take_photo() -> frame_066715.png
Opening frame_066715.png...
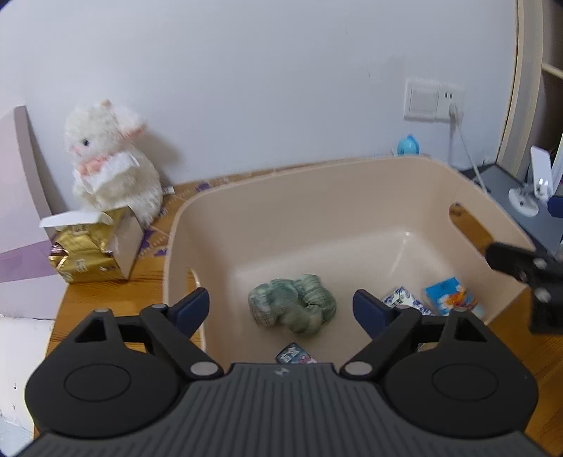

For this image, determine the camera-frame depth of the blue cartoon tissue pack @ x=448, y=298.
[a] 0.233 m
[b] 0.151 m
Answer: [a]
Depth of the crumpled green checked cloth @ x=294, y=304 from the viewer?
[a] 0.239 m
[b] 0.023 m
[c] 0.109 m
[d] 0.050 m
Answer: [a]
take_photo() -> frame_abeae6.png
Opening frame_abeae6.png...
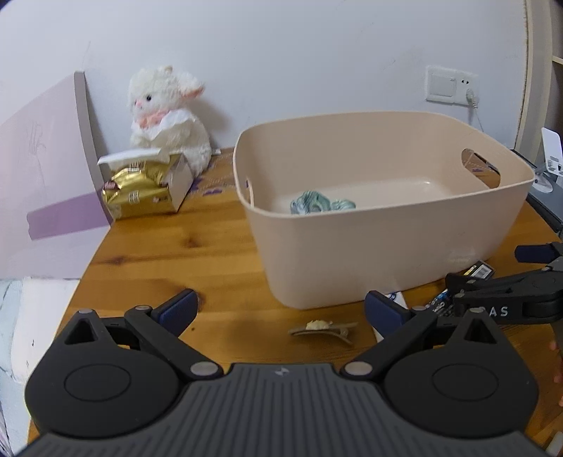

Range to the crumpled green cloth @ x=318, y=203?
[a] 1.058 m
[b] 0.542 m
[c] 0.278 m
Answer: [c]
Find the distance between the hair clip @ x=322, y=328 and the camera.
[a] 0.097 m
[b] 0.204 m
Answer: [b]
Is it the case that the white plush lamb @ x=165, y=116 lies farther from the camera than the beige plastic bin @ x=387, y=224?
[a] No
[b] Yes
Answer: [b]
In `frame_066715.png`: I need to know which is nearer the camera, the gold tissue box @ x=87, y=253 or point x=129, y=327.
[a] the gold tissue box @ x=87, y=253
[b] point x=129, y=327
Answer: [b]
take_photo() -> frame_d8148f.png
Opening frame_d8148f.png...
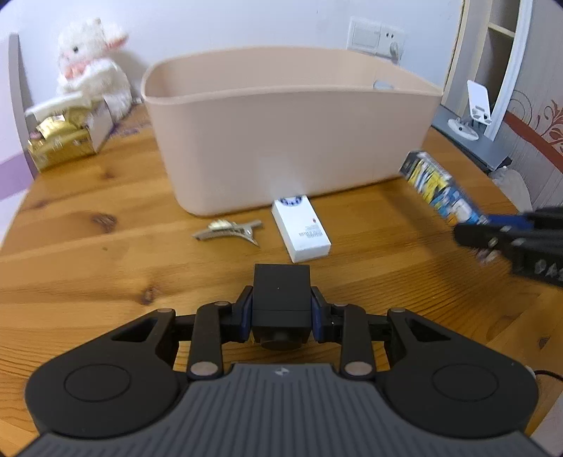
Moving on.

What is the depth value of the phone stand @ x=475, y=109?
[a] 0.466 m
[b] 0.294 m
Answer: [a]
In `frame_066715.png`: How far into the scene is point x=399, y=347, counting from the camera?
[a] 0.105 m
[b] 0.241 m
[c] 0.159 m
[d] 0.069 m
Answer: [d]
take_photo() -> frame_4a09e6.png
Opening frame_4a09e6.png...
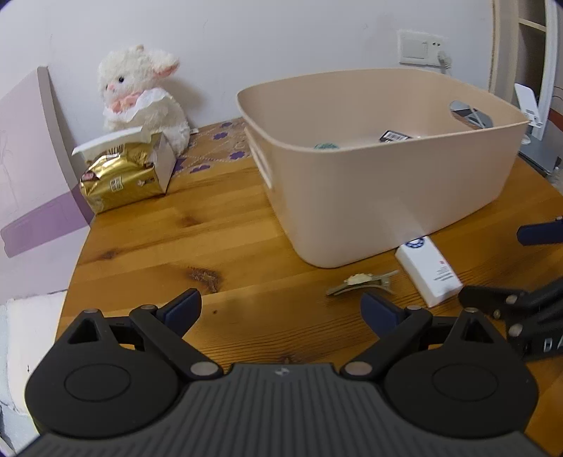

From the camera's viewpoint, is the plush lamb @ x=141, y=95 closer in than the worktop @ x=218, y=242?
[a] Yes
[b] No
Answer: [b]
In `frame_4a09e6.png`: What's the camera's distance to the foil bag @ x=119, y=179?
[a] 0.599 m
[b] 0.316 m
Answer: [b]
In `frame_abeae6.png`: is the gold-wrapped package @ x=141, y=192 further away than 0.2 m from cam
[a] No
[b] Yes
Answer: [b]
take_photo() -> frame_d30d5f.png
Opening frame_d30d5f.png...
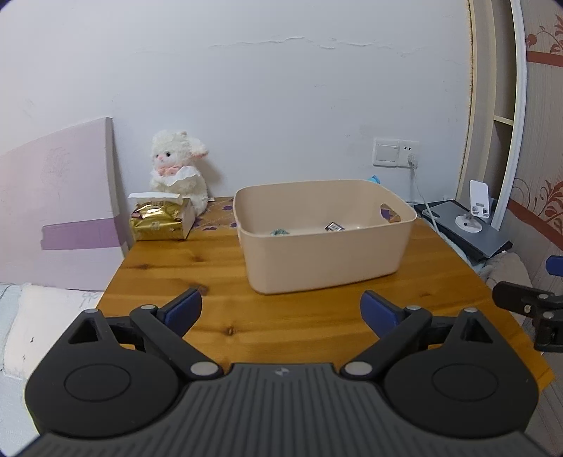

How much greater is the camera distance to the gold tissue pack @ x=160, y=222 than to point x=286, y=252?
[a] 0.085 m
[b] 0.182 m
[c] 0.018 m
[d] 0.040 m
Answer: [b]
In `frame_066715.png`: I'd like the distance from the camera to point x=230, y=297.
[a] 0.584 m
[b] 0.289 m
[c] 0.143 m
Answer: [b]
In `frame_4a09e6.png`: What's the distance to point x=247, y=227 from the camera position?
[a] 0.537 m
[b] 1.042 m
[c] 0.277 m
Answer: [c]
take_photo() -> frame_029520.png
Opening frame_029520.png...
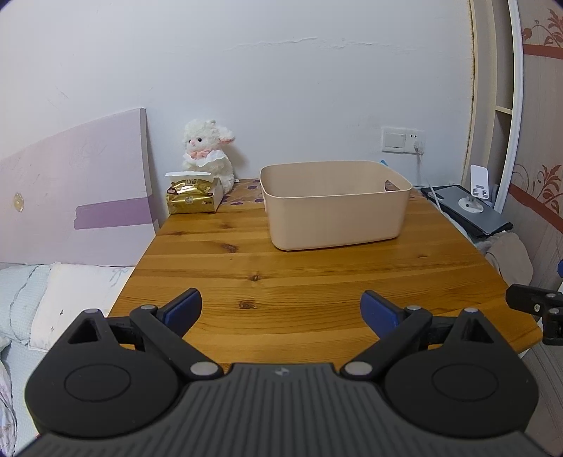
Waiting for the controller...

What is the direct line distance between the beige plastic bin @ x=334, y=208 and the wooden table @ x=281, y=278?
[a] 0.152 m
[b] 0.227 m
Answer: [a]
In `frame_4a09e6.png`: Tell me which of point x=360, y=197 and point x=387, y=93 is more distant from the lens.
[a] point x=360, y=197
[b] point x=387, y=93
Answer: [b]
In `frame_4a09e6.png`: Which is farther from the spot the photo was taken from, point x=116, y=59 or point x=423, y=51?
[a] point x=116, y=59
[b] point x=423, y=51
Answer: [b]
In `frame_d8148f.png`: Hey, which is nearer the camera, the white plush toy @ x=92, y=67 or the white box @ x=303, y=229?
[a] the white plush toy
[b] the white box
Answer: [b]
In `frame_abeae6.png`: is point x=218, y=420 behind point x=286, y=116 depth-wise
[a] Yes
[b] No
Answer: [b]
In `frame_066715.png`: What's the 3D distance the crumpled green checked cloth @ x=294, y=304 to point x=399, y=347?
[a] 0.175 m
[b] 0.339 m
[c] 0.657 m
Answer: [a]
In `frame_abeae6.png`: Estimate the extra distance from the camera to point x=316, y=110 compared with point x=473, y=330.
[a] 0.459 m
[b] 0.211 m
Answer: [a]
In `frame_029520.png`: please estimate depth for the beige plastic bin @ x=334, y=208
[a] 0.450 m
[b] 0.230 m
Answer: [a]
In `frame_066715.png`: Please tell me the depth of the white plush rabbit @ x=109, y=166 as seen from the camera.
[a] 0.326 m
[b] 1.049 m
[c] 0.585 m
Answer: [a]
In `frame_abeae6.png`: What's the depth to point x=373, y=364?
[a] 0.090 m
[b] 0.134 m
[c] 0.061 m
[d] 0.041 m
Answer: [c]
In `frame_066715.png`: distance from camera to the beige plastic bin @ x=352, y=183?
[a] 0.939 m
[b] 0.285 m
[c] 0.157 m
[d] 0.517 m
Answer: [b]
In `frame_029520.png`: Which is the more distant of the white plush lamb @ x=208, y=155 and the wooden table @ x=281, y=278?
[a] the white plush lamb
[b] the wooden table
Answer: [a]
